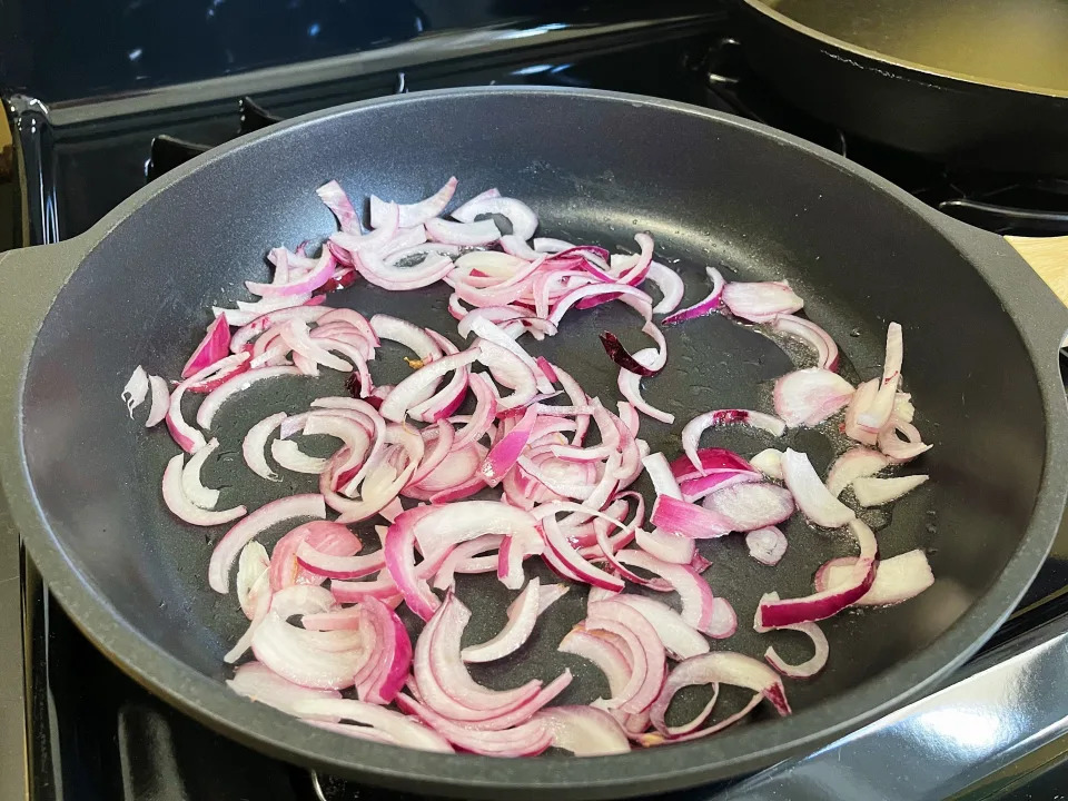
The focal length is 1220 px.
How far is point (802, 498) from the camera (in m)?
0.346
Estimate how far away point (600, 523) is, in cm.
33.4
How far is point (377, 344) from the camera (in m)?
0.387
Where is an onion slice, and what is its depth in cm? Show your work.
Pixel: (255, 530)
Opposite edges: (208, 570), (320, 495)
Apparent span = √((320 − 208)² + (570 − 495)²) = 135 px
Actual span ≈ 3.7 cm
Distance = focal length × actual span ÷ apparent span = 1220 × 3.7 ÷ 135 = 33.4 cm
